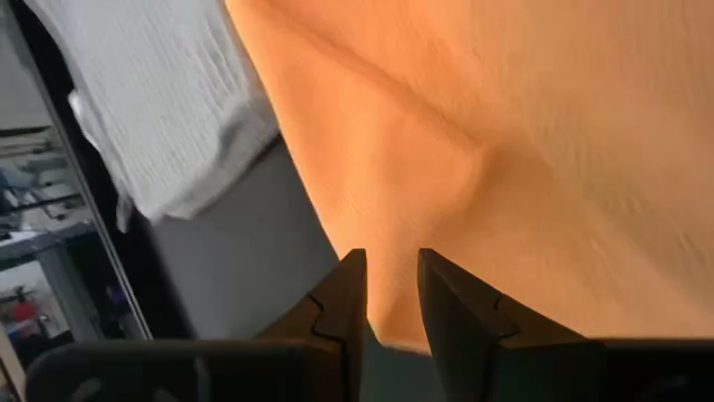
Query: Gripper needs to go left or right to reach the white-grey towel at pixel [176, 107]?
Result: left
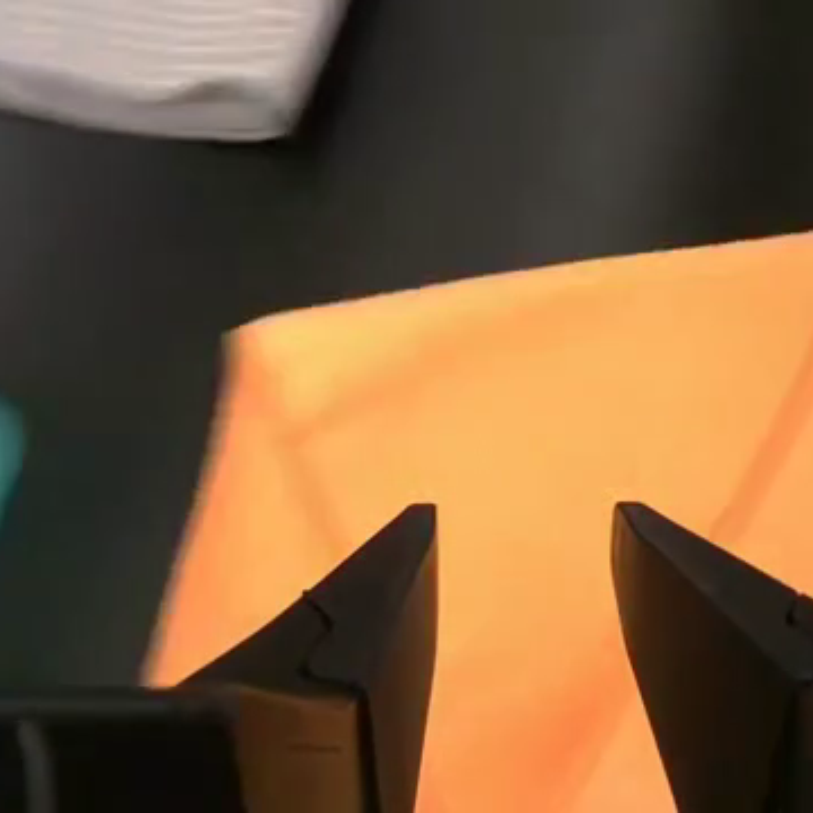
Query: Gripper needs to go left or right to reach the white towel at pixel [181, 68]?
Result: left
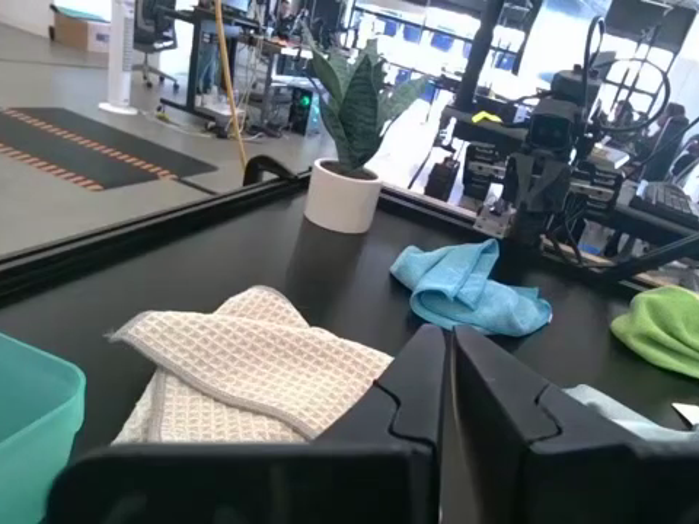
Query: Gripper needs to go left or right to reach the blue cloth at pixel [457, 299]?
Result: right
